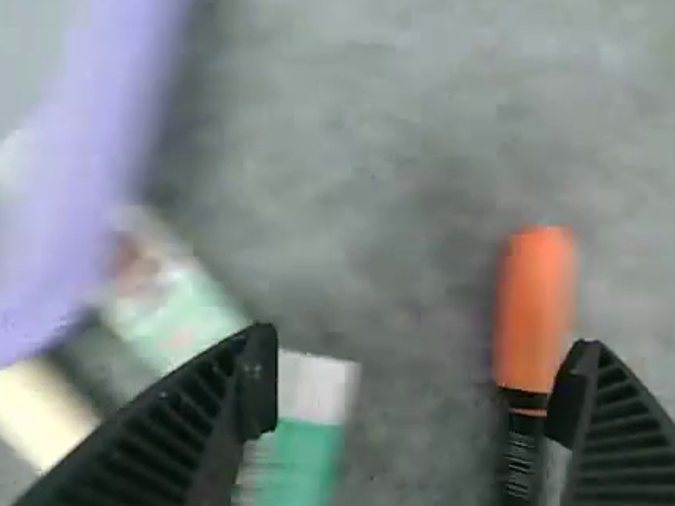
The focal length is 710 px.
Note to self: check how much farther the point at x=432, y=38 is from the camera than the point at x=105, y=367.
My estimate is 38 millimeters.

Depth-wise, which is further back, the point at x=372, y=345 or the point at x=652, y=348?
The point at x=652, y=348 sits farther back.

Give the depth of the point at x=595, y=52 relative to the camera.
Roughly 211 millimeters.

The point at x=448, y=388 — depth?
I'd estimate 183 millimeters.

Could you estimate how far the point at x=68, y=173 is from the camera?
147 millimeters or so.

